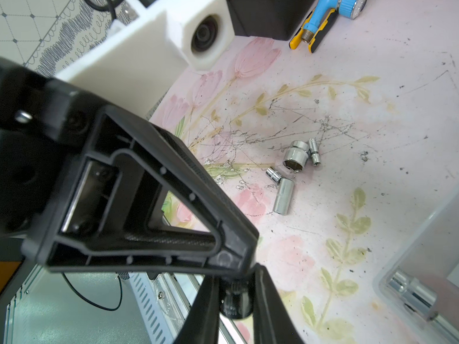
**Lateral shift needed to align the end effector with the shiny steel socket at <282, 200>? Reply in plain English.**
To line the gripper up with the shiny steel socket at <282, 200>, it needs to move 0.065 meters to the right.

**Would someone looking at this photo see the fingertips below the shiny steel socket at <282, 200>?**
Yes.

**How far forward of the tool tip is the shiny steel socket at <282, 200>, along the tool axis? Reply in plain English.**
Along the gripper's pointing direction, the shiny steel socket at <282, 200> lies ahead of the fingertips by 0.160 meters.

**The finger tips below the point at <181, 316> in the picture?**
No.

